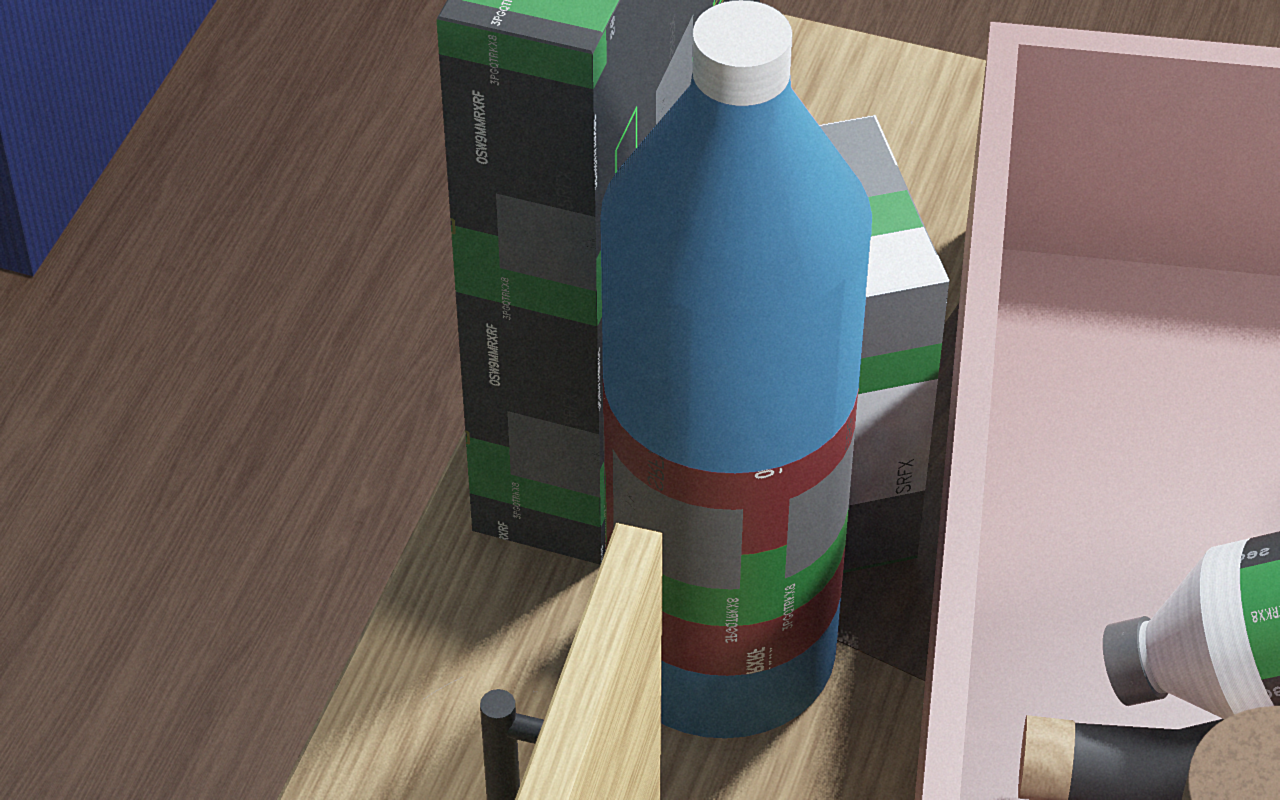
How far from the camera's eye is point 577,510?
1124 millimetres

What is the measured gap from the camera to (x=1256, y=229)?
1226mm

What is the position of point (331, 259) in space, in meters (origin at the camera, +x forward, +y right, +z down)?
(2.264, -0.240, -0.109)

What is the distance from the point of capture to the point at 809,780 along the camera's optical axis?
107.9cm

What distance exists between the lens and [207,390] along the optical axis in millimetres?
2175

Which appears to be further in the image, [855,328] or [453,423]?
[453,423]

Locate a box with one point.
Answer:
(539, 237)

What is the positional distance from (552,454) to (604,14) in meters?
0.210

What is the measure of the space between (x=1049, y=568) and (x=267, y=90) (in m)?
1.372

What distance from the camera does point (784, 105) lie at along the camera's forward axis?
0.897 m

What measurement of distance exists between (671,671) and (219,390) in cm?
116.0

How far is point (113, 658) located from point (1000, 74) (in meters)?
1.042

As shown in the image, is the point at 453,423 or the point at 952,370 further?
the point at 453,423

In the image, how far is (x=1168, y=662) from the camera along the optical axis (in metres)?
1.010

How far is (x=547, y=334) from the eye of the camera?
3.454ft

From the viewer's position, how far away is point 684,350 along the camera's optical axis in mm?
933

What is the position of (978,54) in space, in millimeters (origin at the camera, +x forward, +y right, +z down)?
(2419, 281, -287)

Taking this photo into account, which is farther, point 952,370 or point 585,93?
point 952,370
